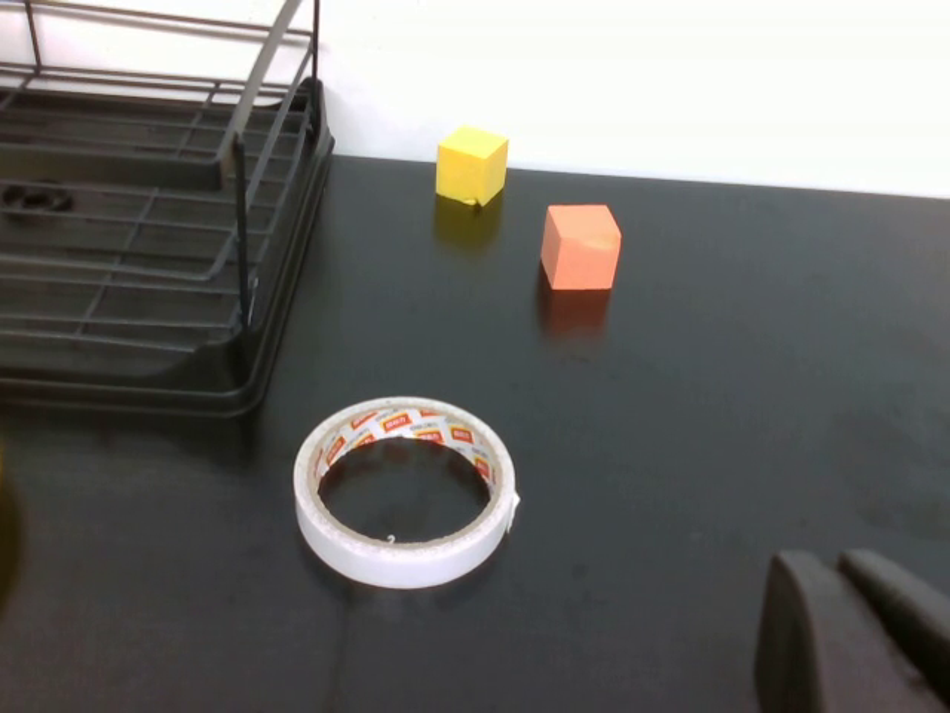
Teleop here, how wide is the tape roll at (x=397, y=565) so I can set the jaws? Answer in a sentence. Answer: The physical width of the tape roll at (x=397, y=565) comes out to 91 millimeters.
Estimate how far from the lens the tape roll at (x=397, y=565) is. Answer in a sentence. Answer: The distance from the camera to the tape roll at (x=397, y=565) is 350 millimeters.
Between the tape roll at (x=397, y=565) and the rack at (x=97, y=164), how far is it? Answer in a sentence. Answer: The estimated distance from the tape roll at (x=397, y=565) to the rack at (x=97, y=164) is 189 millimeters.
